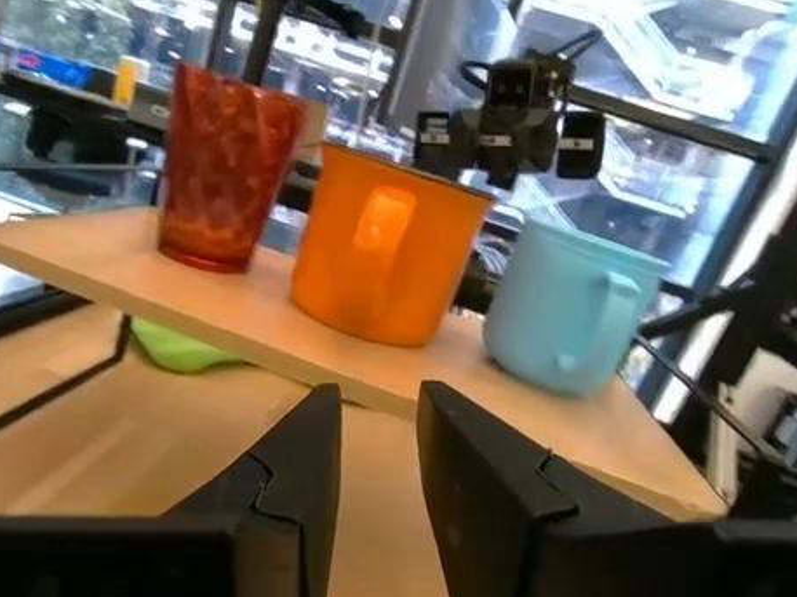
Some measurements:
**Question:** Is the blue mug @ (576, 291)'s width bigger than 15cm? (yes/no)
**Answer:** no

**Question:** I'd like to know the width of the orange mug @ (395, 220). In cm, please.
**Answer:** about 9.4cm

**Question:** how far away is the orange mug @ (395, 220) from the blue mug @ (576, 291)
In cm, please.
**Answer:** about 10.7cm

**Question:** How far back from the lens is the orange mug @ (395, 220)? In cm, please.
**Answer:** about 29.3cm

**Question:** How far does the camera sit from the blue mug @ (576, 291)? In cm, please.
**Answer:** about 30.5cm

